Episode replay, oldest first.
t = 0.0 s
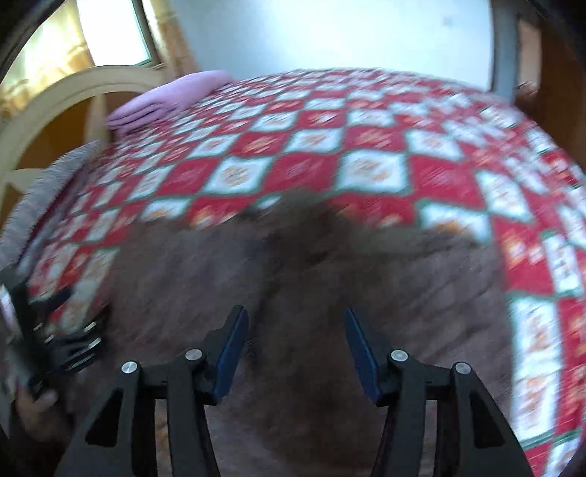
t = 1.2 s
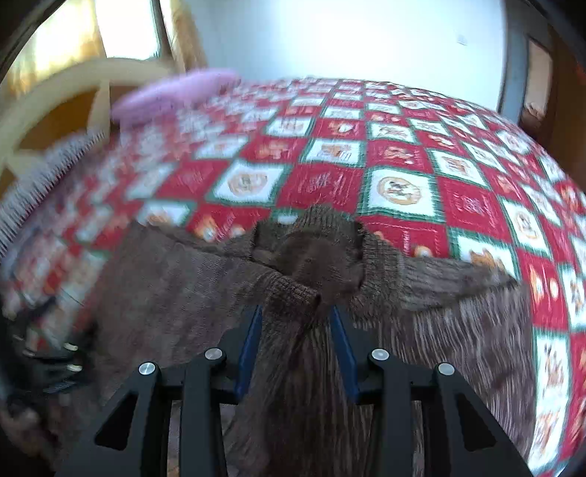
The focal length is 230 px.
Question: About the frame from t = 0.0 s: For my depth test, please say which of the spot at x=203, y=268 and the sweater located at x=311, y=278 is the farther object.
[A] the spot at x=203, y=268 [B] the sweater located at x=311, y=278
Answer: A

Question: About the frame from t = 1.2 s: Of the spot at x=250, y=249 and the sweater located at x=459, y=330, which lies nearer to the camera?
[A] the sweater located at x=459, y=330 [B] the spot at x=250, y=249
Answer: A

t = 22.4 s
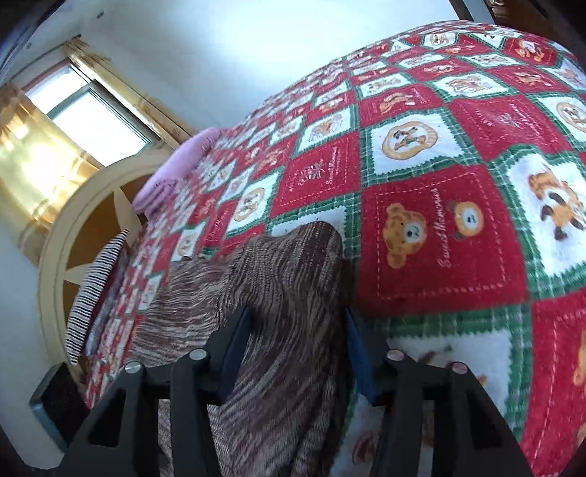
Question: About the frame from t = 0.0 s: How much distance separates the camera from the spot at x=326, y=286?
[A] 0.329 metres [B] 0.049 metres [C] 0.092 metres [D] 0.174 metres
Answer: D

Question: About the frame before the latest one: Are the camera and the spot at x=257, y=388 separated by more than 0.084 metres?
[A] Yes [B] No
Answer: A

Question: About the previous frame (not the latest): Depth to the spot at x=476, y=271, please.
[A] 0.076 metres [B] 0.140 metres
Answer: B

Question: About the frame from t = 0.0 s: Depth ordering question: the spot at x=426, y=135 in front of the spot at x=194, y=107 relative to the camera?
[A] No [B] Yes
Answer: B

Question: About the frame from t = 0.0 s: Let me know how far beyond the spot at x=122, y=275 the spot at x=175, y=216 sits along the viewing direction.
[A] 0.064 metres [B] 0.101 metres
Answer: A

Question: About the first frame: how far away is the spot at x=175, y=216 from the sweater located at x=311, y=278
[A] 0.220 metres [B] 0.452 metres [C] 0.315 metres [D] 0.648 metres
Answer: A

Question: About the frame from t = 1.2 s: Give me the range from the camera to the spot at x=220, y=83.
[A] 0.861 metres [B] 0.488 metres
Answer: A

